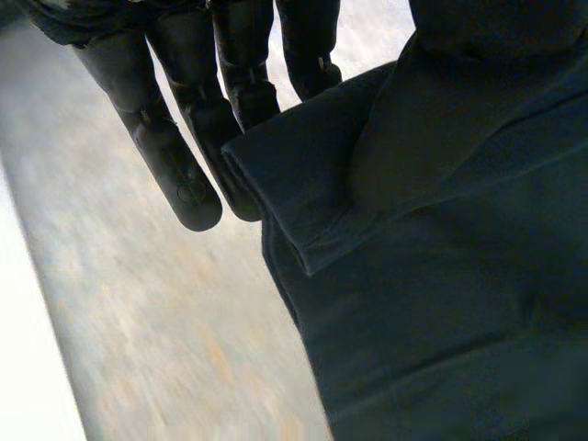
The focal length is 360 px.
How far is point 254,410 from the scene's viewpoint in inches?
20.25

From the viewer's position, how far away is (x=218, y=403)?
1.726ft

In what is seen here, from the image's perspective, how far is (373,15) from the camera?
83.7 centimetres

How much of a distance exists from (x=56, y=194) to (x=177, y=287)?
37.0 cm

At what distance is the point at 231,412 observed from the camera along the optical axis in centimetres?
51.8

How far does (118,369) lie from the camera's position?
58.0 cm

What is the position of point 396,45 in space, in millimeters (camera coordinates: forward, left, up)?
(787, -223, 391)

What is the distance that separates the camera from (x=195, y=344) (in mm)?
574

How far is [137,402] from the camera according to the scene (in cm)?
55.2

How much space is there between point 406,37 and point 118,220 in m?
0.726

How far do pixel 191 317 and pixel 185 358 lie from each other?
6.5 centimetres

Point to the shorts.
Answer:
(441, 276)

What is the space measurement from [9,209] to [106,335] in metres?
0.371

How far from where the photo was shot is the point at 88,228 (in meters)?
0.707

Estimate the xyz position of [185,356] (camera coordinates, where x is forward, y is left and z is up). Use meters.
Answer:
(0.568, 0.174, -0.211)
